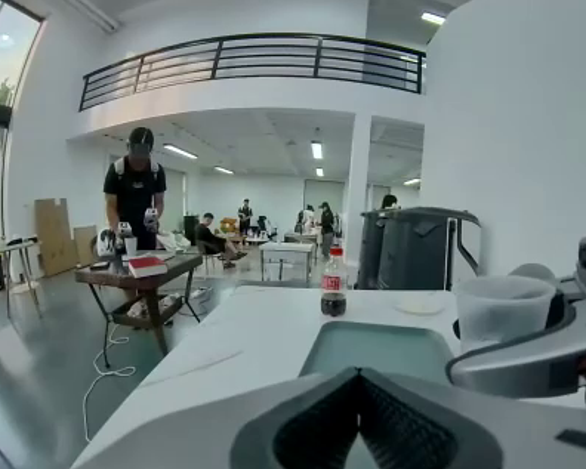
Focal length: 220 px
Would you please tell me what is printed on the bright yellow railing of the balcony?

The balcony railing is actually black rather than yellow, and no printing is visible on it.

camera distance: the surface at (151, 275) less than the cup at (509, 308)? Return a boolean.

false

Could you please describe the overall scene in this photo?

This is a bright indoor workspace with white walls and a curved balcony overhead. Several people are standing or sitting around tables, and one in the left part of the view is working with handheld devices. In the foreground, a gripper reaches over a table holding a few everyday items.

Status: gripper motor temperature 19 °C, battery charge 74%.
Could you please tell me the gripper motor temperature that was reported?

19 °C

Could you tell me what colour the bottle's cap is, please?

Red

